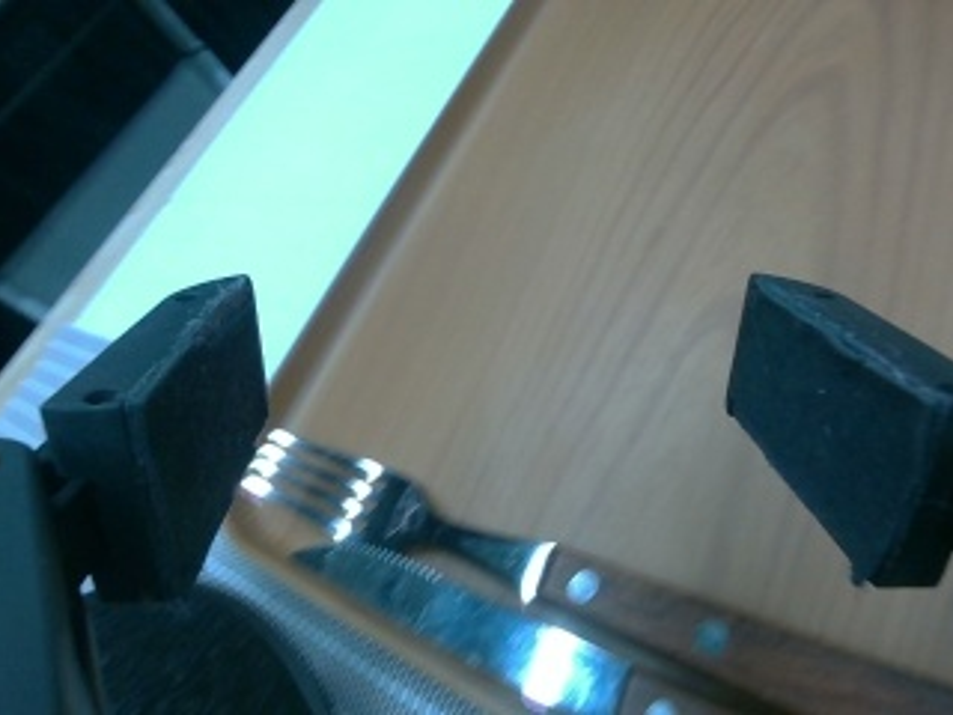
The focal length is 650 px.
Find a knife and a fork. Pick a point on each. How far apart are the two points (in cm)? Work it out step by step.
Knife: pixel (567, 677), depth ≈ 13.7 cm
Fork: pixel (364, 501), depth ≈ 19.1 cm
Offset across the image ≈ 5.7 cm
Depth offset = 19.1 - 13.7 = 5.4 cm
Total distance = sqrt(offset across the image^2 + depth offset^2) = sqrt(5.7^2 + 5.4^2) = 7.9 cm
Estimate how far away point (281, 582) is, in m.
0.185
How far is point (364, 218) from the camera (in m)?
0.286
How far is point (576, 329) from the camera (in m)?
0.191
